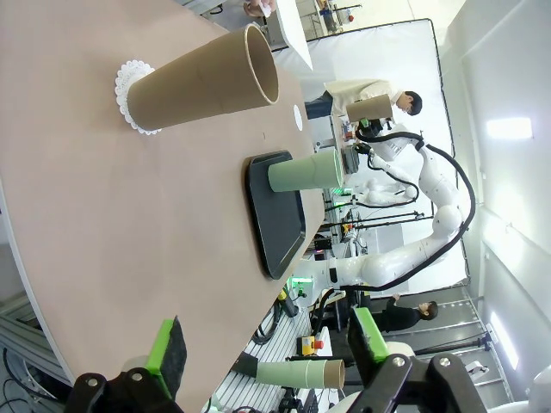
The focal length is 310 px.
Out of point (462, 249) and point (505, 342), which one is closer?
point (505, 342)

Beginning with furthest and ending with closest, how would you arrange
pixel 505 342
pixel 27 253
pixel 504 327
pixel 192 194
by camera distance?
pixel 504 327, pixel 505 342, pixel 192 194, pixel 27 253

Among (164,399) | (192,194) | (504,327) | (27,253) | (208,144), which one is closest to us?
(164,399)

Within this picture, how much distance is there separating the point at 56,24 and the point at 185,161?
253 millimetres

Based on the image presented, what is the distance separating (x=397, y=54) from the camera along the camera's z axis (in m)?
3.108

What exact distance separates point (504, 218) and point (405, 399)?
3.959 m

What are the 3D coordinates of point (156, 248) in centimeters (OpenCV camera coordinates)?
(-13.6, 4.4, 34.1)

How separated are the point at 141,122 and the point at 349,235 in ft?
8.828

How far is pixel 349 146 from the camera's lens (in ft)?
9.068

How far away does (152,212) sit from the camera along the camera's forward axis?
34.5 cm

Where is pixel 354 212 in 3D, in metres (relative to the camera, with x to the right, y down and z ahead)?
(0.762, 0.019, 2.902)

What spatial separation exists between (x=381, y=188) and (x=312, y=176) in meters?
2.392

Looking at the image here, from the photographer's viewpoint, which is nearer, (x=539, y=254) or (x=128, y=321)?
(x=128, y=321)

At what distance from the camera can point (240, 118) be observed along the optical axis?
612 millimetres

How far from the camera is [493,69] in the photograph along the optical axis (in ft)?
8.398

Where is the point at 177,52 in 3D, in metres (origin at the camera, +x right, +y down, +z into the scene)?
(-0.146, -0.240, 0.417)

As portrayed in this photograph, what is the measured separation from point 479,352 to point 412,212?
6.848 feet

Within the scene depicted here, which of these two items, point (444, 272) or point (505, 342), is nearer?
point (505, 342)

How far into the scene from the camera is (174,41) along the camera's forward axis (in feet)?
1.347

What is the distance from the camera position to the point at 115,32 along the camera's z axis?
0.295 meters

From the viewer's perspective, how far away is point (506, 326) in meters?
2.868

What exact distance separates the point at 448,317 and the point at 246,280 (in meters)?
4.530

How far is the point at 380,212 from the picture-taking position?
2.934 meters
